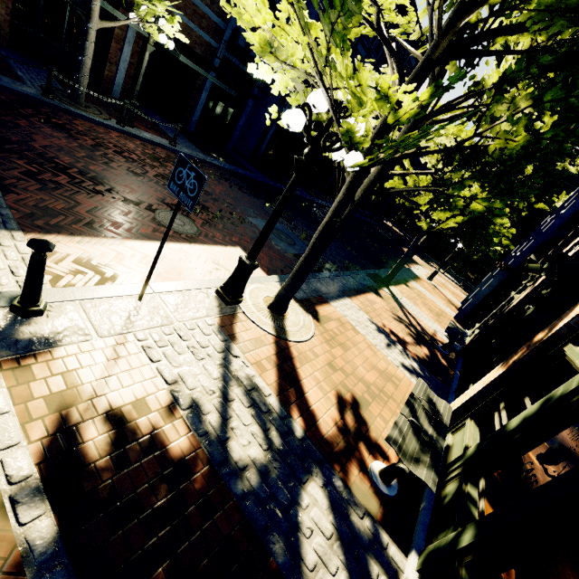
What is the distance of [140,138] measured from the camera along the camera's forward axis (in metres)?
10.2

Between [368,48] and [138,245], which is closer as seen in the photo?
[138,245]

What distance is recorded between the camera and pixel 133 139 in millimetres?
9914

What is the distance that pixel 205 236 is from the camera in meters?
7.04

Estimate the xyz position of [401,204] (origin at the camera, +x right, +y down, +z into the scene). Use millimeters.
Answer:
(17367, -13148, 45000)

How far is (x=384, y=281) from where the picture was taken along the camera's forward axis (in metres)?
12.2

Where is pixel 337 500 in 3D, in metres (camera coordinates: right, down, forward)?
(0.54, 2.36, 3.23)

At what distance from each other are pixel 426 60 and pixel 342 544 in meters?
5.25

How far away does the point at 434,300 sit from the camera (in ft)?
51.0

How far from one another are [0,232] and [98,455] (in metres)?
3.38

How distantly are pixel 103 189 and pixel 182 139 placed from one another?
8.63 meters

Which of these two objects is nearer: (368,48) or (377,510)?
(377,510)

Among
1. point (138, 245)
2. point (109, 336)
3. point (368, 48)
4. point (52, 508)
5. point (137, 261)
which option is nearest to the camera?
point (52, 508)

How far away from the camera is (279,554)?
99.6 inches

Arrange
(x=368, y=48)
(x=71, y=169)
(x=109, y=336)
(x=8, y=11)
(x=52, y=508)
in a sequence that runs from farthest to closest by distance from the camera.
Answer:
(x=368, y=48), (x=8, y=11), (x=71, y=169), (x=109, y=336), (x=52, y=508)

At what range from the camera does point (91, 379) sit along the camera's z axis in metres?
2.86

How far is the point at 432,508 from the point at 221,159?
15313 mm

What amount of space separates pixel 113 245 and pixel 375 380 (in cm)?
541

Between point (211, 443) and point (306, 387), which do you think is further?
point (306, 387)

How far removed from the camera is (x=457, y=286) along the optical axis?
2855 cm

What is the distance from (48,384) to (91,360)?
425mm

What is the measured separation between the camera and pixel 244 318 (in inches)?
197

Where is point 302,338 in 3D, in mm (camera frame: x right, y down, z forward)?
(247, 929, 5457)
